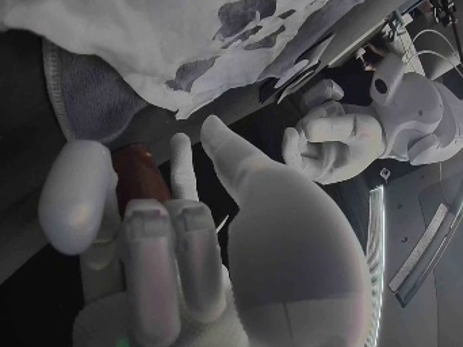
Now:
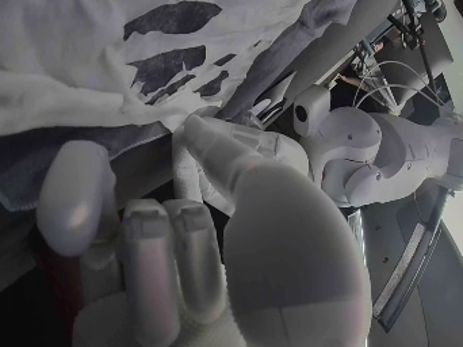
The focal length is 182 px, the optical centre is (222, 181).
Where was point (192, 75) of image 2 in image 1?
[260, 26]
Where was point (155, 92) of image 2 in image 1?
[231, 37]
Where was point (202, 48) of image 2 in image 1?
[273, 0]
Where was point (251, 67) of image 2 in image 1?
[302, 24]
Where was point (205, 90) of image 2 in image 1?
[265, 41]
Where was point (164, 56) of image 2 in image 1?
[245, 2]
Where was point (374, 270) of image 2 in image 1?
[392, 249]
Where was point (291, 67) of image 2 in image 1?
[332, 29]
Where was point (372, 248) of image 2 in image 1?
[392, 227]
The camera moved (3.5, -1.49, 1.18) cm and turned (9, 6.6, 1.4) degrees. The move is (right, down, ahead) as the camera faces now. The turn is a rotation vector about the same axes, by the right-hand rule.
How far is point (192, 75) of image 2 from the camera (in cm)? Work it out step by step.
In image 1: (260, 26)
Lens distortion: too large to triangulate
Depth by eye ≈ 12.9 cm
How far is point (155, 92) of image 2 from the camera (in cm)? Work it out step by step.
In image 1: (231, 37)
Lens distortion: too large to triangulate
Depth by eye ≈ 11.2 cm
